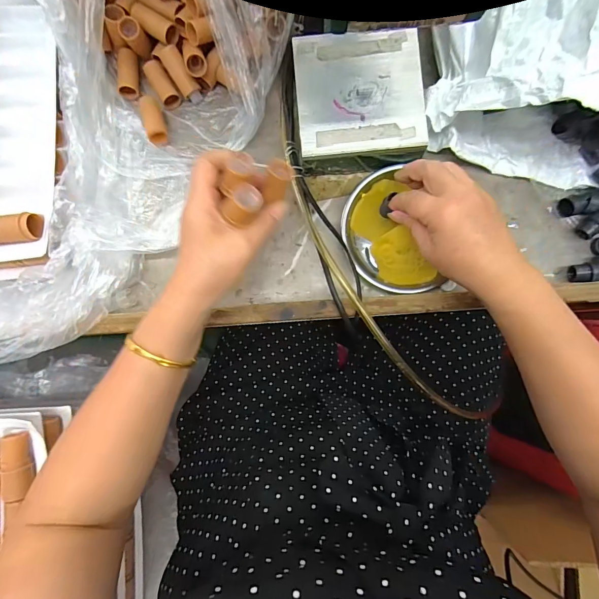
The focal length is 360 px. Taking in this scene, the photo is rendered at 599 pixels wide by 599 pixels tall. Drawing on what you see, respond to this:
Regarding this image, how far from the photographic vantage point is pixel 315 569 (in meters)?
0.178

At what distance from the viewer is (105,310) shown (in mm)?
355

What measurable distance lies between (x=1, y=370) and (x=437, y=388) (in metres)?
0.678

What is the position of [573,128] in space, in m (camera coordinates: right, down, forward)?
(0.276, -0.172, 0.359)

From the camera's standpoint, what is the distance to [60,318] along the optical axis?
0.330m

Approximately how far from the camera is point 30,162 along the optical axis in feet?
1.261

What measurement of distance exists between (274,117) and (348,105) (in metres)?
0.094

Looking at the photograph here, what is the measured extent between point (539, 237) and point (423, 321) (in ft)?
0.545

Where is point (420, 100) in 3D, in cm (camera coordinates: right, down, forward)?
(11.6, -19.2, 34.3)

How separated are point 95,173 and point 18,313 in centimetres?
15.3

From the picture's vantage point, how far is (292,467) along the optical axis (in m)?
0.317

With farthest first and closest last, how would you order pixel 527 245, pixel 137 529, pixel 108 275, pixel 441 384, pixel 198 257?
1. pixel 137 529
2. pixel 441 384
3. pixel 527 245
4. pixel 108 275
5. pixel 198 257

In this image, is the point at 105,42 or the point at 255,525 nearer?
the point at 255,525

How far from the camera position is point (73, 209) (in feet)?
1.052

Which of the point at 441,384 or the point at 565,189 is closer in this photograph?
the point at 565,189

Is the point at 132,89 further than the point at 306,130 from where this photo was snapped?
Yes

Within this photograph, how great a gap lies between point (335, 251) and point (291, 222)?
2.47 inches

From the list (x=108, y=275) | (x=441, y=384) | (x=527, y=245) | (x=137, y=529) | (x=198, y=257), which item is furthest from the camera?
(x=137, y=529)

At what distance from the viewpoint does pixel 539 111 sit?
37.3 cm

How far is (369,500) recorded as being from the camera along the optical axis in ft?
0.882

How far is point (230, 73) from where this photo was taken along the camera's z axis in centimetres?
36.4

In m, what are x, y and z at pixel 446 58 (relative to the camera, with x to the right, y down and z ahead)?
(0.150, -0.245, 0.362)

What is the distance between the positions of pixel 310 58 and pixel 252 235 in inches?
7.98
